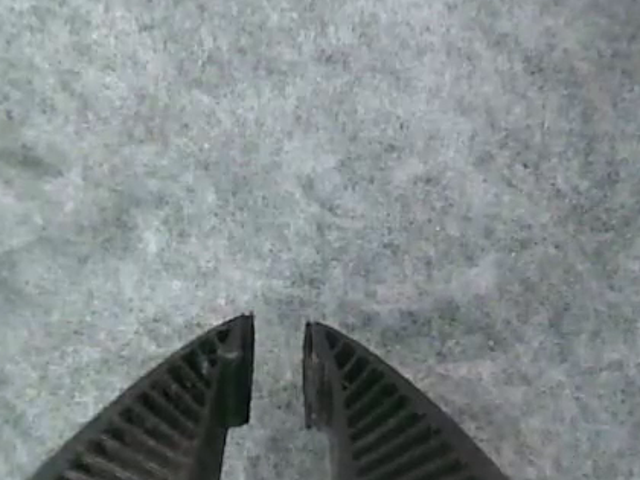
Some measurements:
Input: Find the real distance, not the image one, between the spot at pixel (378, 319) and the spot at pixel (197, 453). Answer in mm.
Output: roughly 58 mm
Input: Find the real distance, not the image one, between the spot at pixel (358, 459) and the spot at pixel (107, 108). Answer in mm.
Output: roughly 92 mm
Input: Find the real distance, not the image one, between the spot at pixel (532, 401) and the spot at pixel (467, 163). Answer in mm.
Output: roughly 53 mm
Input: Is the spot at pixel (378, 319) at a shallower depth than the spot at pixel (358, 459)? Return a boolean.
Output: false
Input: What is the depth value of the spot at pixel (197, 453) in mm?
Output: roughly 97 mm
